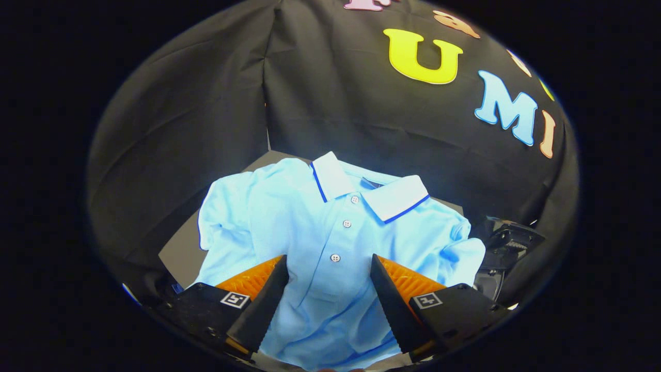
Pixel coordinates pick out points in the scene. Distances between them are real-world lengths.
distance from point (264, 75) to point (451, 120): 77.3 cm
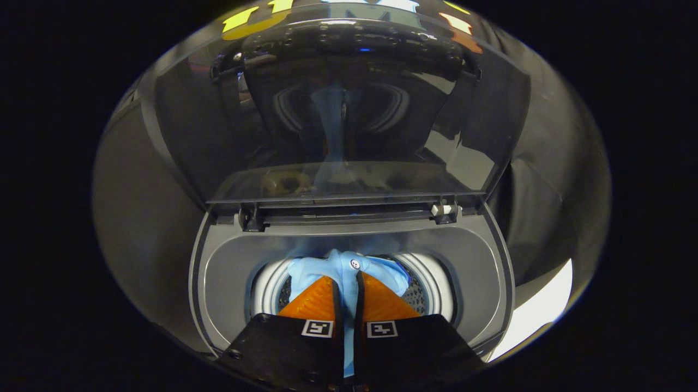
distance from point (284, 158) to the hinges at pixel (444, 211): 17.3 cm
